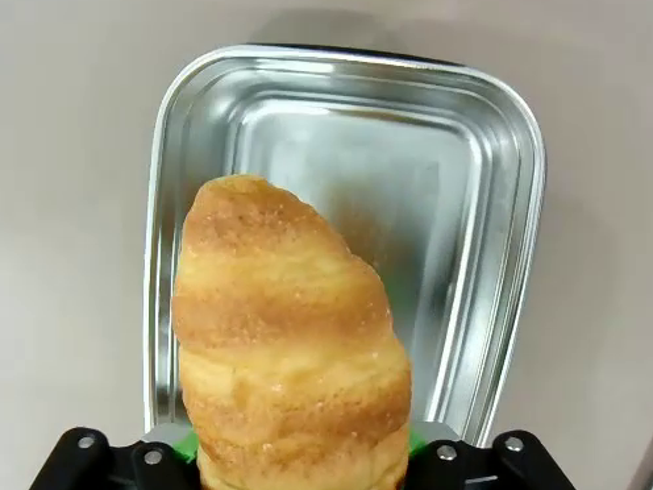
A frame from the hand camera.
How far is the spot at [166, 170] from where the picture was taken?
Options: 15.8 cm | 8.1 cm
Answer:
15.8 cm
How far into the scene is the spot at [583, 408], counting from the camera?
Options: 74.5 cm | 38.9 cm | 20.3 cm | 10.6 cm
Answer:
20.3 cm
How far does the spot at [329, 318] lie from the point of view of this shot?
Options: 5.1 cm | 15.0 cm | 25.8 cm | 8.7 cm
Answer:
8.7 cm
